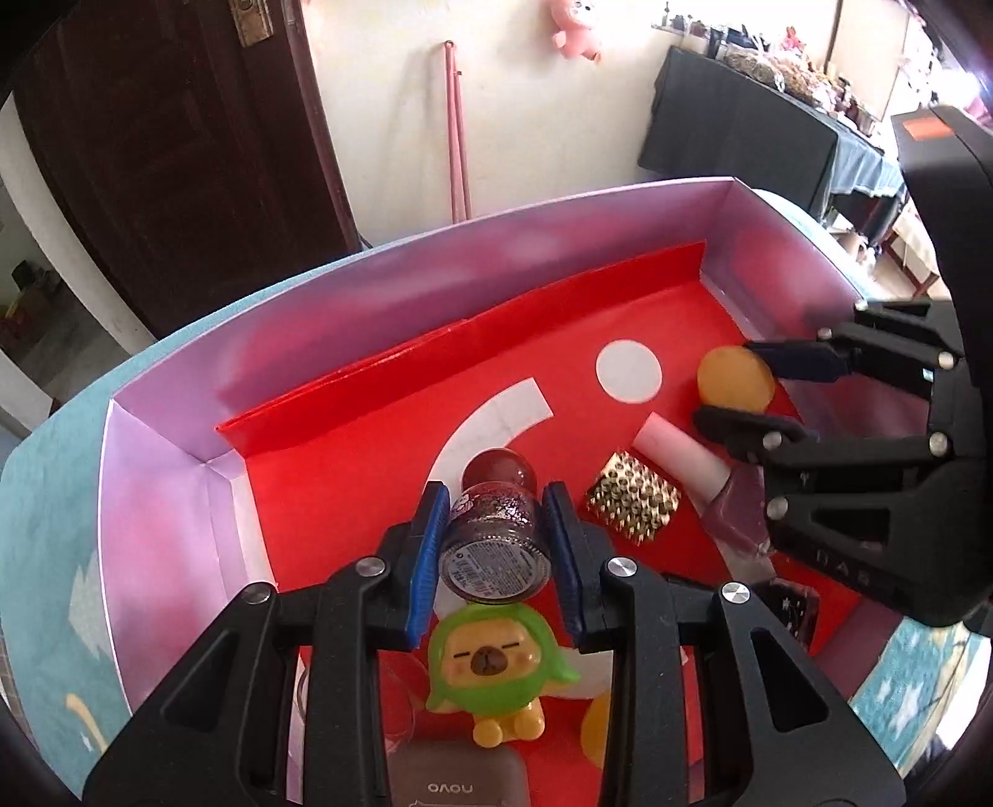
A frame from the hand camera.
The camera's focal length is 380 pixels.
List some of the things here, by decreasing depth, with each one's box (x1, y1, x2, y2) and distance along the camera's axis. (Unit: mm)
- gold studded cube: [586, 451, 680, 545]; 119 mm
- pink nail polish bottle: [632, 413, 770, 557]; 117 mm

